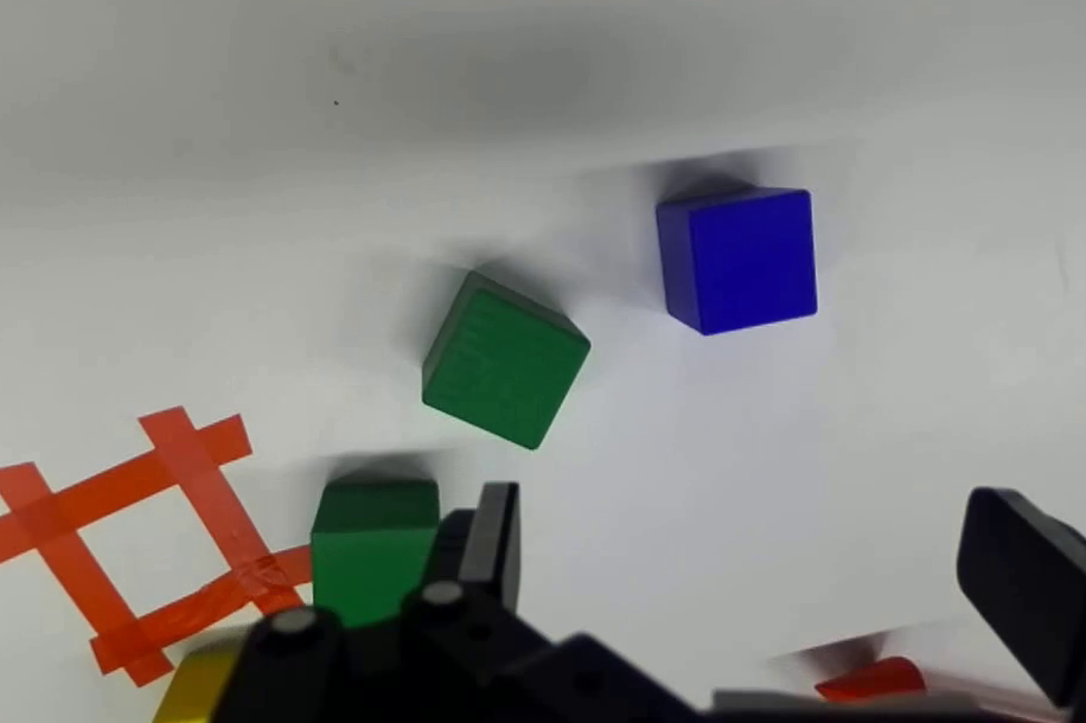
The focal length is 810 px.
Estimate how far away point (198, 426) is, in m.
0.34
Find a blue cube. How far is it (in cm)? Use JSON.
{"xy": [739, 261], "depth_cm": 31.3}
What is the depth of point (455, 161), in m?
0.33
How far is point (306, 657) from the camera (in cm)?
10.1
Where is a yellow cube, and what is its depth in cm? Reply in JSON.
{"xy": [181, 716], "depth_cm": 32.6}
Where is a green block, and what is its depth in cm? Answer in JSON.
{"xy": [504, 360], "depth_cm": 30.6}
